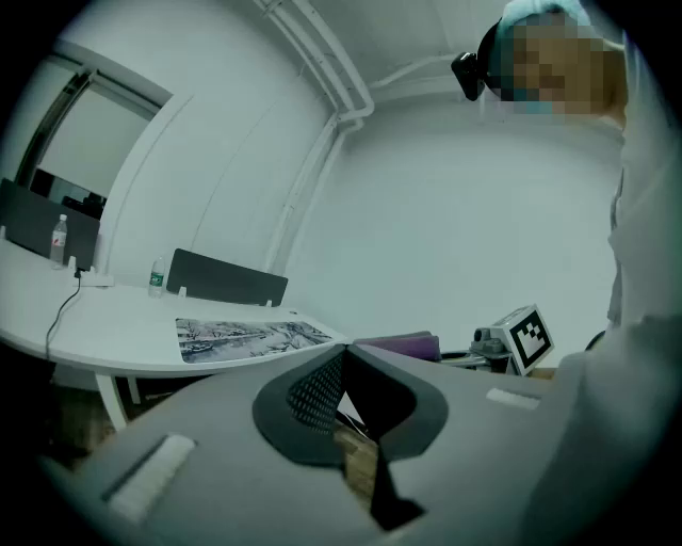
Q: Can you tell how far the spot at (419, 236) is from the camera? I need it in centimetres. Leave out the unit.
A: 108.9
Q: Distance of the spot at (485, 251) relative to the spot at (448, 236)? I need it in centimetres. Leave out the unit.
A: 28.1
Q: The spot at (419, 236) is how far from the spot at (322, 314)? I need it in centimetres. Leave out the unit.
A: 95.3
Q: From the camera's point of view, which is nearer: the spot at (303, 207) or the spot at (260, 141)?
A: spot at (260, 141)
Q: Camera-to-spot at (322, 314) range? I need it in centimetres. Leave out the unit.
A: 125.8
Q: Need the camera-distance difference: the spot at (285, 283) minus the spot at (448, 236). I need it in centimetres. Leave out the unit.
A: 22.5
